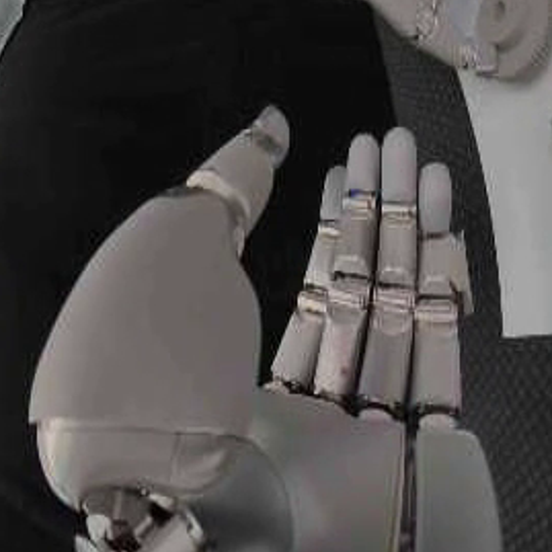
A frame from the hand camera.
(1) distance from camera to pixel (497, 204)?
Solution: 165 millimeters from the camera.
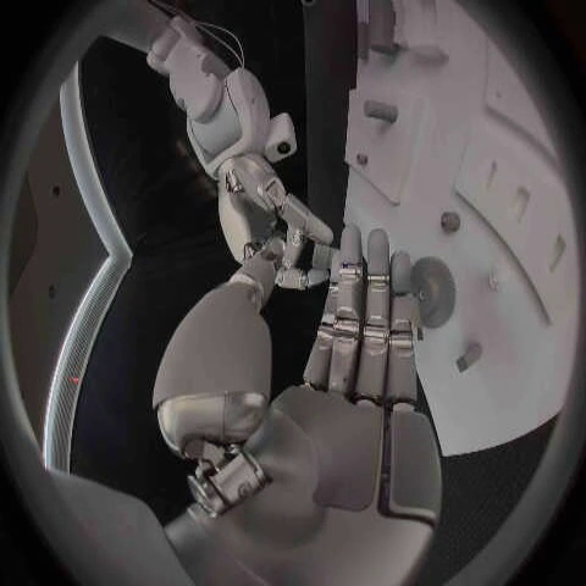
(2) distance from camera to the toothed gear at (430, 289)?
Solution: 131 millimeters from the camera.
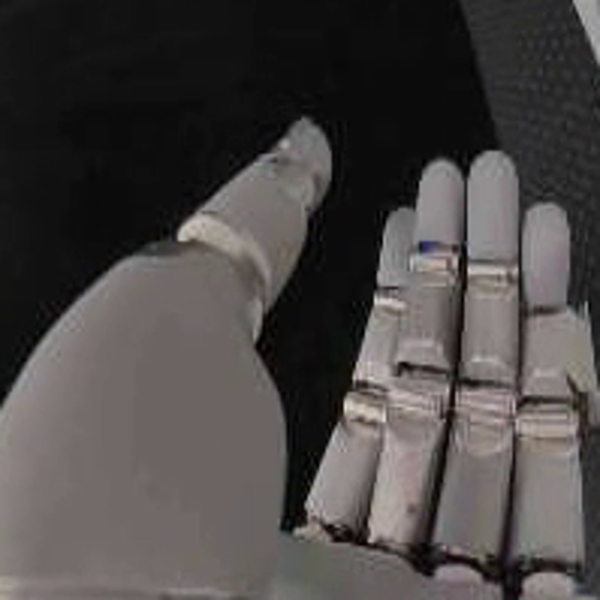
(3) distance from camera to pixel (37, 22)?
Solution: 969 millimeters from the camera.
